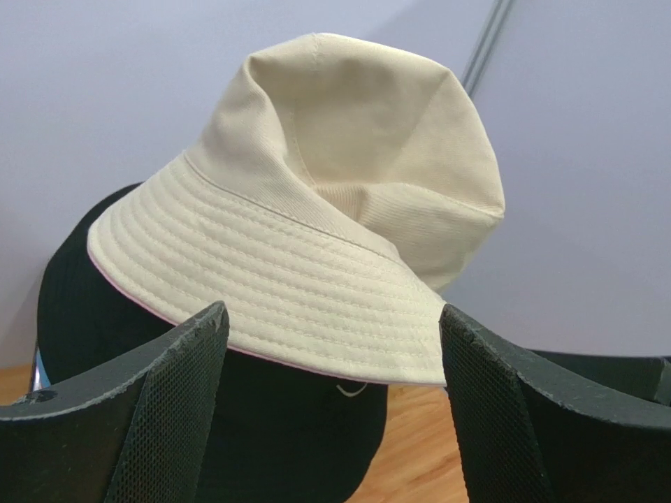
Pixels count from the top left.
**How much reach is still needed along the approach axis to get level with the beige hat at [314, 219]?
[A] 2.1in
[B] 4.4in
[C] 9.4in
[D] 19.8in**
[A]

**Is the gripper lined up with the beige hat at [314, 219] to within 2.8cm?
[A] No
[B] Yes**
[B]

